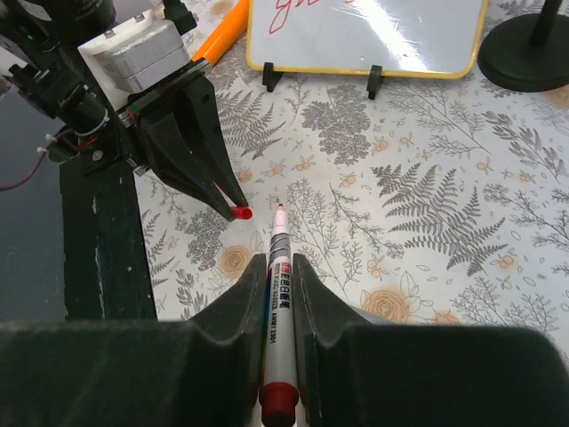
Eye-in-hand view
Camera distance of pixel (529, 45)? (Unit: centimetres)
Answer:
I'd say 40.1 cm.
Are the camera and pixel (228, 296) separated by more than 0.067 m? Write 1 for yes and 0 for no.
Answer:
1
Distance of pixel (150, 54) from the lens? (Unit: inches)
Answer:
The depth is 7.5 in.
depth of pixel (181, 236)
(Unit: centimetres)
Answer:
Somewhere near 44.1 cm.
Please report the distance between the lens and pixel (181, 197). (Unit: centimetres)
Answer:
46.8 cm, roughly.
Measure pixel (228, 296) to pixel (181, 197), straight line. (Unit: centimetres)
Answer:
It comes to 39.3 cm.
